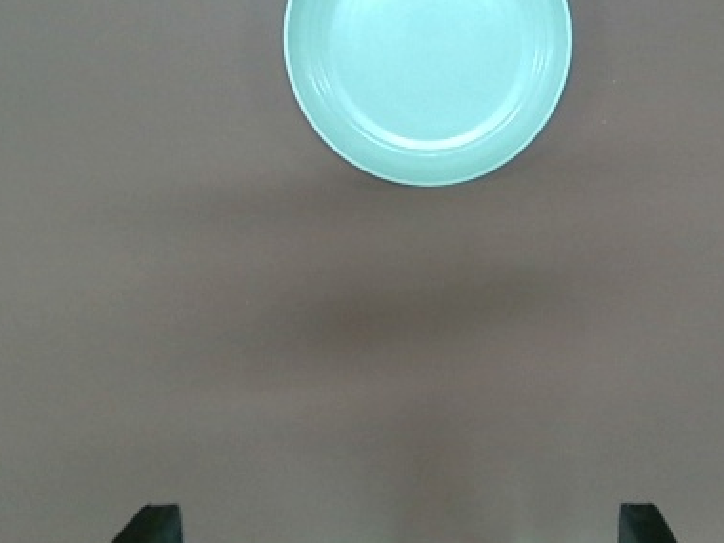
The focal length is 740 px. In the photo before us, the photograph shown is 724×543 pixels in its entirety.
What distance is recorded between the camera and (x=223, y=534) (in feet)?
2.237

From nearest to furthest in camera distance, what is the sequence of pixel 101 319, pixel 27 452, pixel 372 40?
pixel 372 40, pixel 101 319, pixel 27 452

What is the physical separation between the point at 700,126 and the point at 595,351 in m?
0.200

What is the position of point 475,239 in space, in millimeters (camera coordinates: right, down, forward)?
(89, -26, 572)

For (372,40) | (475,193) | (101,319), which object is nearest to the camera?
(372,40)

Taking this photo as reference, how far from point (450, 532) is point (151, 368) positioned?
0.299 m

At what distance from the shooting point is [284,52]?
0.503 metres

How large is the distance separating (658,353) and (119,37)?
0.484 m

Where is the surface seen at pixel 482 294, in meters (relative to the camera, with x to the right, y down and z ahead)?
(0.098, 0.018, 0.588)

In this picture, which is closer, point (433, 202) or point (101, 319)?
point (433, 202)

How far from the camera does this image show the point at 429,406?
0.626 metres

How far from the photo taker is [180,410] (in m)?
0.639

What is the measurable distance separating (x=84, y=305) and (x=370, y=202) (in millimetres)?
240

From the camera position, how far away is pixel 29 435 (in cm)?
65.3

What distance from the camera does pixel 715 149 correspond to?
1.760 ft

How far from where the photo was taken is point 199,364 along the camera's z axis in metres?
0.623

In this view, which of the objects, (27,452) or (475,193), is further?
(27,452)

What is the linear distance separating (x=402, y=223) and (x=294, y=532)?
0.304 meters

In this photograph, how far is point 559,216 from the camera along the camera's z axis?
0.562 m

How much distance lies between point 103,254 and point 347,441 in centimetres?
24.9

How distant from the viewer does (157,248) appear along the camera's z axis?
1.931 ft

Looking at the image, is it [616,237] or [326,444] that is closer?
[616,237]

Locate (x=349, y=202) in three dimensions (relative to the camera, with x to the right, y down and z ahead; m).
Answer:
(-0.008, -0.053, 0.568)
